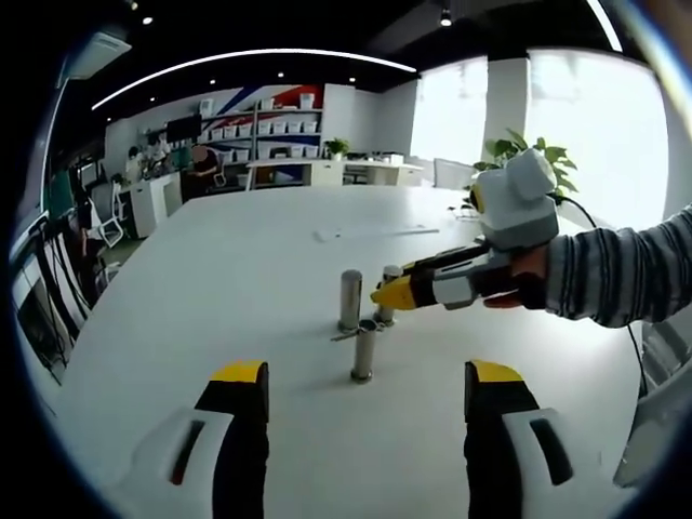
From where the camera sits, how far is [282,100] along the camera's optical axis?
402.4 centimetres

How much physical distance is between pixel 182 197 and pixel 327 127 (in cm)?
345.0

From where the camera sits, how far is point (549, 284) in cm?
13.2

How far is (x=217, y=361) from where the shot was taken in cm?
17.1

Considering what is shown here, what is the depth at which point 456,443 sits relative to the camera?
12.3 centimetres

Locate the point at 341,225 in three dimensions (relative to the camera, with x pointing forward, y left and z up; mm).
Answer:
(513, 46, 89)

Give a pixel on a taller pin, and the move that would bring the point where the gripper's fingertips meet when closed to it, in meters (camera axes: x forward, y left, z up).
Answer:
(348, 302), offset (0.096, 0.015, 0.024)

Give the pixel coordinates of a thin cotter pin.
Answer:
(344, 336)

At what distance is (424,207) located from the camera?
0.768 meters

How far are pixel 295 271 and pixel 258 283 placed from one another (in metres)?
0.058

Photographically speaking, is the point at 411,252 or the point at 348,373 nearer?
the point at 348,373

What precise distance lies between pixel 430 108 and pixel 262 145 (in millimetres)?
3545

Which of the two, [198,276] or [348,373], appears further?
[198,276]

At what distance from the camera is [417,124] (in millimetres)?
3718

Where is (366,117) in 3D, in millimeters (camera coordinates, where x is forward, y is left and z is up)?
(4749, -111, 3585)

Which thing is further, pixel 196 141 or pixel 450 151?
pixel 196 141

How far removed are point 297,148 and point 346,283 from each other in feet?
17.138

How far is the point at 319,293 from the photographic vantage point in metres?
0.286

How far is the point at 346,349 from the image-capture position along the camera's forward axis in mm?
209
